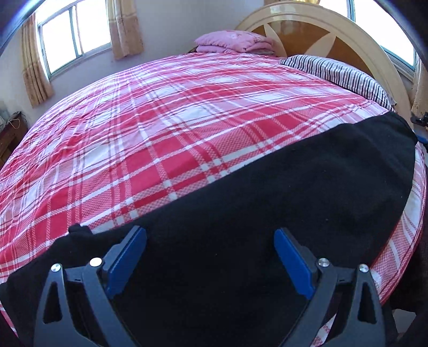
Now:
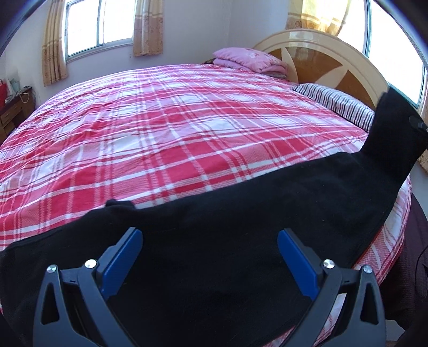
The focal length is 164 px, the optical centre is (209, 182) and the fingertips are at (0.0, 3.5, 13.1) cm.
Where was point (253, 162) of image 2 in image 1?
[230, 152]
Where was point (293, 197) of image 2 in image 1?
[284, 192]
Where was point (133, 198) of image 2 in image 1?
[97, 218]
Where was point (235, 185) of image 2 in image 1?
[206, 187]
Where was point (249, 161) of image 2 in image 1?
[225, 152]
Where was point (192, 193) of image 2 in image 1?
[154, 205]
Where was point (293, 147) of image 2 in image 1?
[283, 125]
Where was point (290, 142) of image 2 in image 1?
[278, 119]
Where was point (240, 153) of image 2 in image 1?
[213, 143]
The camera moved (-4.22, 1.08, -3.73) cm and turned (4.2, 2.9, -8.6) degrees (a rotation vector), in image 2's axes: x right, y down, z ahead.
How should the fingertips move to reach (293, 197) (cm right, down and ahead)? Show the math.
In image 1: (284, 192)
Lens distortion: too large to triangulate
Estimated depth ≈ 16.1 cm
Right of the camera ≈ 9.2 cm
Down from the camera ≈ 1.6 cm
Offset = (right, down, depth) − fingertips = (9.2, 1.6, 16.1) − (0.0, 3.5, 13.1) = (9.2, -1.9, 3.0) cm
Between the fingers? no
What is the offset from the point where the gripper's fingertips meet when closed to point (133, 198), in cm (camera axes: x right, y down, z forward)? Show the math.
In image 1: (97, 218)
Lens distortion: too large to triangulate
Estimated depth ≈ 16.1 cm
Right of the camera ≈ -8.1 cm
Down from the camera ≈ 1.8 cm
Offset = (right, down, depth) − fingertips = (-8.1, 1.8, 16.1) − (0.0, 3.5, 13.1) = (-8.1, -1.7, 3.0) cm
Between the fingers? no
